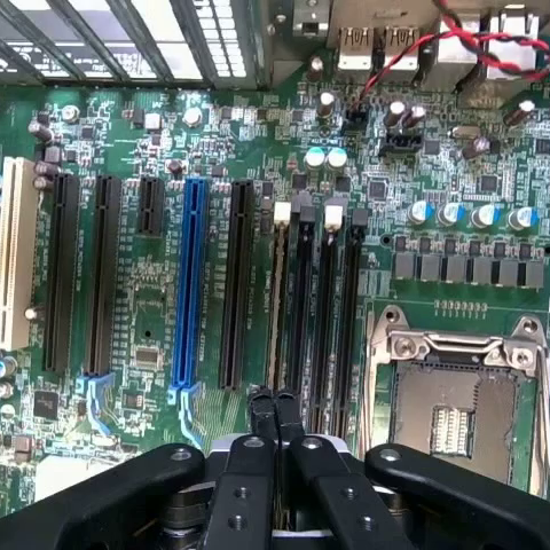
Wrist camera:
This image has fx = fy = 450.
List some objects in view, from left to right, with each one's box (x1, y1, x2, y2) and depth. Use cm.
1. silver capacitor: [28, 120, 54, 143], 20.3 cm
2. black RAM slot: [42, 174, 80, 375], 20.6 cm
3. black RAM slot: [84, 175, 121, 376], 20.3 cm
4. black RAM slot: [138, 176, 164, 236], 19.8 cm
5. blue expansion slot: [168, 178, 209, 404], 19.9 cm
6. black RAM slot: [220, 180, 254, 390], 19.5 cm
7. black expansion slot: [285, 205, 316, 395], 19.7 cm
8. black RAM slot: [308, 231, 337, 433], 19.6 cm
9. black expansion slot: [331, 209, 369, 439], 18.3 cm
10. silver capacitor: [384, 101, 406, 128], 18.4 cm
11. silver capacitor: [461, 136, 490, 160], 18.1 cm

